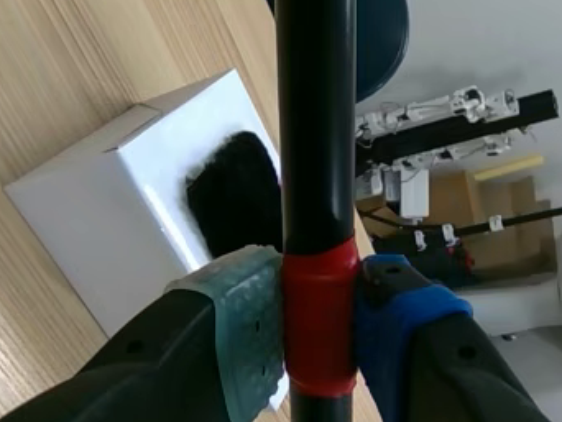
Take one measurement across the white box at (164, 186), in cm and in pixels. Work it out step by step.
Real span ≈ 13.0 cm
Edge pixels: (57, 262), (258, 120)
Apparent span = √((258 - 57)² + (262 - 120)²) = 246 px
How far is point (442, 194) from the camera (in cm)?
240.7
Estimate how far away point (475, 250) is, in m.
2.583
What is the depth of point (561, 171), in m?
2.522
